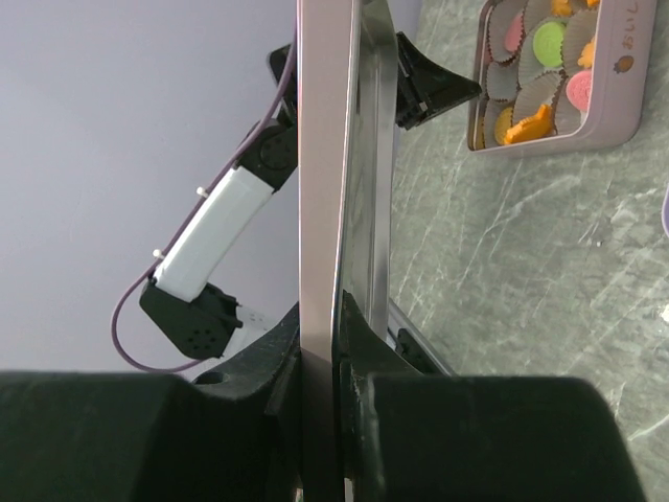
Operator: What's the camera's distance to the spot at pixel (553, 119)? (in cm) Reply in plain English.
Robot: 41.6 centimetres, roughly.
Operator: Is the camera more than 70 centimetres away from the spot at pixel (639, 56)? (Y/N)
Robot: N
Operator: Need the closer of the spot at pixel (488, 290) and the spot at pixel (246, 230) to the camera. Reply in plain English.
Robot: The spot at pixel (488, 290) is closer.
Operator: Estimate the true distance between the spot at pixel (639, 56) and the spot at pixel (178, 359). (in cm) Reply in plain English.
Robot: roughly 89.0 centimetres
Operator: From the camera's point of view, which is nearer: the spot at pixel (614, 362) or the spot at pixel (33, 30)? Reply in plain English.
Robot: Looks like the spot at pixel (614, 362).
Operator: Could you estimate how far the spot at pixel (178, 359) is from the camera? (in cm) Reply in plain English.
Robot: The camera is 86.8 centimetres from the spot at pixel (178, 359).
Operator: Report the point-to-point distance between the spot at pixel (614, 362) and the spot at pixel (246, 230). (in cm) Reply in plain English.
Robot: About 65.5 centimetres.
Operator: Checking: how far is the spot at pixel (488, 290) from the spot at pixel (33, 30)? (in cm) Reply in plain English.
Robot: I get 79.9 centimetres.
